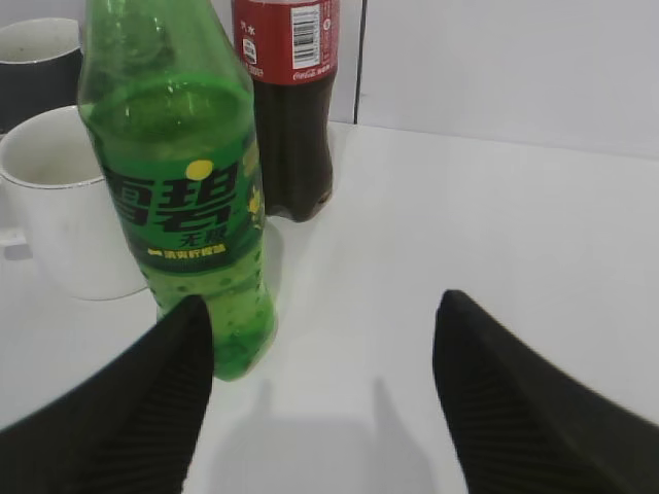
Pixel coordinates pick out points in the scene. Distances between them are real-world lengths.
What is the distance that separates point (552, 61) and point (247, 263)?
27.8 centimetres

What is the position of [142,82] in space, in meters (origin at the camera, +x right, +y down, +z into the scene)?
(-0.057, -0.044, 0.152)

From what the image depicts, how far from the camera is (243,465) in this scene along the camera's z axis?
0.227m

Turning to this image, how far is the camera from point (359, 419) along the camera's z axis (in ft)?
0.793

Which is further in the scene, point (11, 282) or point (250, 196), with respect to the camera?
point (11, 282)

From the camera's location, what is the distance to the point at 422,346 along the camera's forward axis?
0.884 feet

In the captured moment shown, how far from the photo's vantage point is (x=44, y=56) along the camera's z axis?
1.339 feet

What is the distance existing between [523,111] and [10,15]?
17.47 inches

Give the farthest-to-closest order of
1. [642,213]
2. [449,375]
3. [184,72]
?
[642,213] > [184,72] > [449,375]

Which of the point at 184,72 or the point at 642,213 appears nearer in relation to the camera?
the point at 184,72

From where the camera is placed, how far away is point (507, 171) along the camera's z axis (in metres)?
0.377

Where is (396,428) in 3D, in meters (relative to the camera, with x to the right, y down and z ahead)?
(0.031, 0.094, 0.239)

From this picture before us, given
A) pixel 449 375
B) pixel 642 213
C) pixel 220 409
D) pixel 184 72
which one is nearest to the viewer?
pixel 449 375

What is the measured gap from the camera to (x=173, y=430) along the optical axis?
0.092 meters

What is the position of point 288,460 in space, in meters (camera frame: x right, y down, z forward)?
(-0.019, 0.104, 0.229)

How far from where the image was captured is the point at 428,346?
269 mm

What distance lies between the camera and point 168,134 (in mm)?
157

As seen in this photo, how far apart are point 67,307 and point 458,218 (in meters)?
0.245

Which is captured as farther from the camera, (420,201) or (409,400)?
(420,201)

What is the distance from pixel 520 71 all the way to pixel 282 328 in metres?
0.255

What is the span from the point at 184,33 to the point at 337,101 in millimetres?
275

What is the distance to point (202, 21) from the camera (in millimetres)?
158

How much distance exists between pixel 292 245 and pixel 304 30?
5.08 inches
